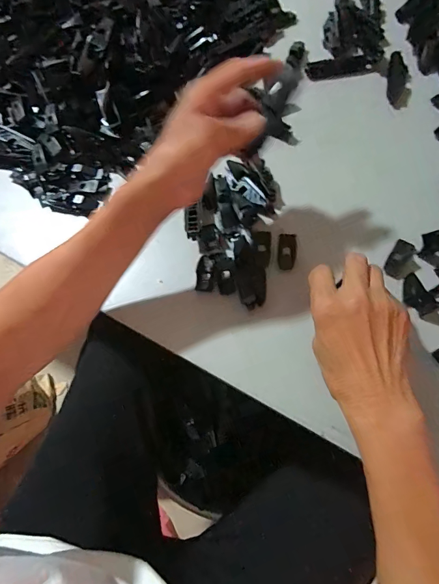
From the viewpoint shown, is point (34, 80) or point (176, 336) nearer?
point (176, 336)

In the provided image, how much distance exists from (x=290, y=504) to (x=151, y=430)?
0.205m

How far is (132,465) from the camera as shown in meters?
0.490

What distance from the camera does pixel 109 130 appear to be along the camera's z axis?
448mm

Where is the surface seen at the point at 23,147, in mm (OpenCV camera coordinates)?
(-250, -184, 463)

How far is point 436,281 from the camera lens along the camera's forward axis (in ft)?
1.149

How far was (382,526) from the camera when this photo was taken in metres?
0.256

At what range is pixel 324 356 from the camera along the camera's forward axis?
28.1 centimetres

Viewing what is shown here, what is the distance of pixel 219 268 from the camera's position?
0.381m

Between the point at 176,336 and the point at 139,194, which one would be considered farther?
the point at 176,336

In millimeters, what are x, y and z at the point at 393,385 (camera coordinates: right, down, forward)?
(124, 66, 258)

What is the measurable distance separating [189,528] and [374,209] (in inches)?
17.40

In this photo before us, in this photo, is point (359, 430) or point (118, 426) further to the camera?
point (118, 426)

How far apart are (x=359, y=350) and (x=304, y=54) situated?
42.6cm

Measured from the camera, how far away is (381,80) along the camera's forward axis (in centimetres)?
46.3

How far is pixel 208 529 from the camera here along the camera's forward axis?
0.450m

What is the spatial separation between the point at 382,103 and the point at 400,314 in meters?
0.312

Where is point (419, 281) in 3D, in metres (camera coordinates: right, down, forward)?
(0.194, -0.010, 0.352)

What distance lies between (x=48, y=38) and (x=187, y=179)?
13.18 inches

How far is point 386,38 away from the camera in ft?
1.592

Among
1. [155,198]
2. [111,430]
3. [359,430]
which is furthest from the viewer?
[111,430]

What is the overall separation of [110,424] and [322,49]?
589 mm

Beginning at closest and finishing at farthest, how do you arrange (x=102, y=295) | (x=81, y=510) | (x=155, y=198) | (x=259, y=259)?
(x=155, y=198), (x=102, y=295), (x=259, y=259), (x=81, y=510)
